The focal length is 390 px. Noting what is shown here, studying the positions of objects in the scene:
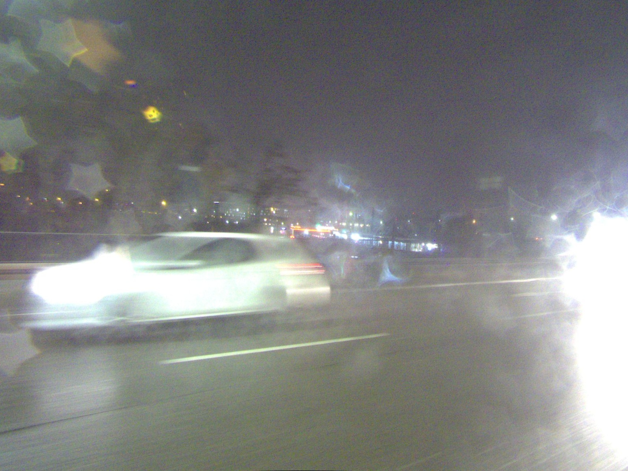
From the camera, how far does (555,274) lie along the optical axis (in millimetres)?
15079

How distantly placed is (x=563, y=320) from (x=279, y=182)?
11.3 meters

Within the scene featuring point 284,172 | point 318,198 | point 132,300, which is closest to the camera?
point 132,300

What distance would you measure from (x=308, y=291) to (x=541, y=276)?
12046mm

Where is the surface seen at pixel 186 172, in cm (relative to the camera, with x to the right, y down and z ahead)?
(-295, -139, 884)

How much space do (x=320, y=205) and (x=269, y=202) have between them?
9.51 feet

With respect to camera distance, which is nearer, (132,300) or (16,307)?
(132,300)

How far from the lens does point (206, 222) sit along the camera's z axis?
56.5 feet

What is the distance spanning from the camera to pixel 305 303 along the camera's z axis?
6.52 metres

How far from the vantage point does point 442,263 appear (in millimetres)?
13145

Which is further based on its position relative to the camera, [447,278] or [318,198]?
[318,198]

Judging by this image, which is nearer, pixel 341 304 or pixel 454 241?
pixel 341 304

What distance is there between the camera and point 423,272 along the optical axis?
1215 centimetres

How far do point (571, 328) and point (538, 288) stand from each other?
4978 millimetres

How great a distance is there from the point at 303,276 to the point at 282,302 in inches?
21.6

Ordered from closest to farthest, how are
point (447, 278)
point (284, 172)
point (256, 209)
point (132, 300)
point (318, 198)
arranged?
point (132, 300) < point (447, 278) < point (284, 172) < point (256, 209) < point (318, 198)

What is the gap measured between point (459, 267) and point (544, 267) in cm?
561

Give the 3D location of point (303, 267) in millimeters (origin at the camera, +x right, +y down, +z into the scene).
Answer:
(-175, 527, 6566)

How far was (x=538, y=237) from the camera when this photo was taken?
21.1 metres

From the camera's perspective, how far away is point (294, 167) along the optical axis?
18.6 metres

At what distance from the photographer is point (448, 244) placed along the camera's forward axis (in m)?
17.3

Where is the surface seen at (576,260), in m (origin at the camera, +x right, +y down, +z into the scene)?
(11.96, 1.09, 17.89)

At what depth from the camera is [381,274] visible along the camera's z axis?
11718mm
